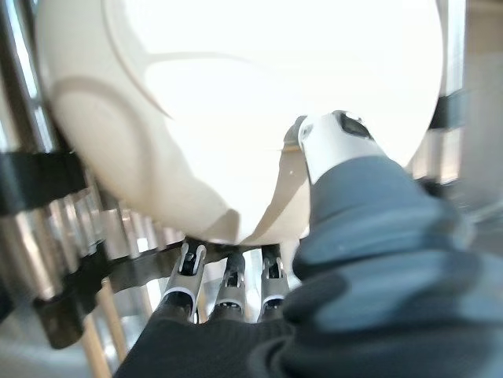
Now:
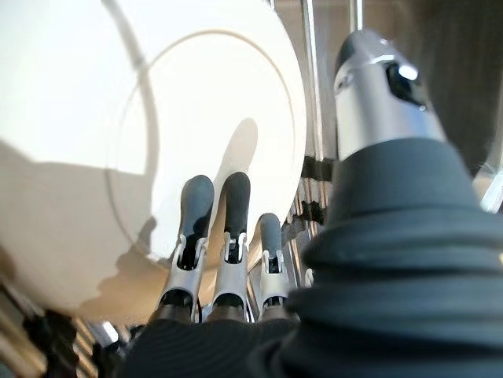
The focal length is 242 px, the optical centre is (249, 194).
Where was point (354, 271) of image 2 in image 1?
on the gripper
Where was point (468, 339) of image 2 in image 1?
on the gripper
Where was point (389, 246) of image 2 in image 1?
on the gripper
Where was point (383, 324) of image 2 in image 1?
on the gripper
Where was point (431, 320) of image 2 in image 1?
on the gripper
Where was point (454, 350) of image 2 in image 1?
on the gripper
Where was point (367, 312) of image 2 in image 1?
on the gripper
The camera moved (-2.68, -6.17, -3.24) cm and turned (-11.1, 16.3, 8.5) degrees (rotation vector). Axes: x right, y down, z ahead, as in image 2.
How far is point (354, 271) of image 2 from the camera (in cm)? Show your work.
In image 1: it moves with the camera, so can't triangulate
Estimated depth ≈ 5.2 cm
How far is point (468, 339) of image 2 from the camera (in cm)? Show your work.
In image 1: it moves with the camera, so can't triangulate
Estimated depth ≈ 4.1 cm
